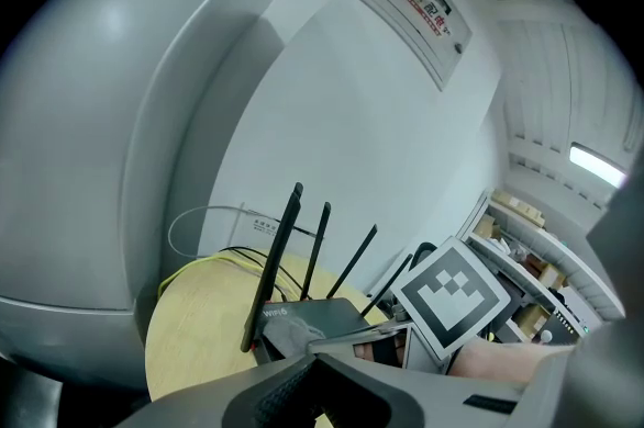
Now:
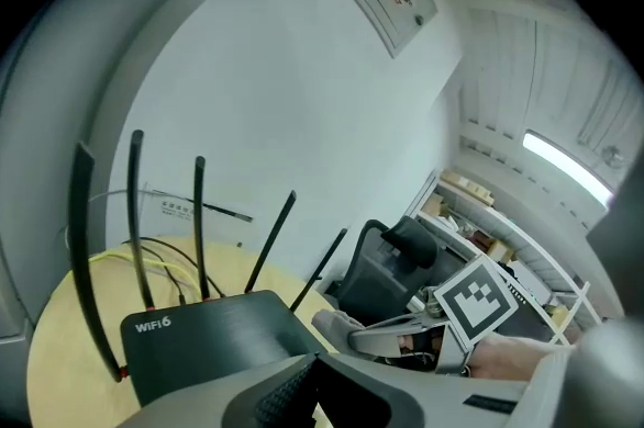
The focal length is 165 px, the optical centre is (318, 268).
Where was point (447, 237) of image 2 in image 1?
[499, 261]
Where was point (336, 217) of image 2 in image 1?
[393, 240]
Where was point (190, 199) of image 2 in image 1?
[278, 219]
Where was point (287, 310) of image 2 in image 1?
[358, 314]
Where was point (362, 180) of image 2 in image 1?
[416, 206]
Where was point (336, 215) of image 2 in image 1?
[393, 238]
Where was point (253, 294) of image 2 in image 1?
[332, 300]
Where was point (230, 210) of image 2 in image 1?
[307, 230]
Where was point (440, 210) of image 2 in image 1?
[492, 232]
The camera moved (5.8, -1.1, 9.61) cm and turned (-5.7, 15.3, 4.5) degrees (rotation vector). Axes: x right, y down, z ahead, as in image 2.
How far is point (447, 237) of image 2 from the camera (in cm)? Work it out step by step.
In image 1: (499, 261)
Lens distortion: too large to triangulate
Depth by eye ≈ 164.8 cm
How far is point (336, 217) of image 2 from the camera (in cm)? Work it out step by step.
In image 1: (393, 240)
Lens distortion: small
With the camera's turn undone = (393, 240) rotated by (5.7, -15.3, -4.5) degrees = (343, 222)
Shift in x = 343 − 336 = 7 px, too small to triangulate
Depth by eye ≈ 77.0 cm
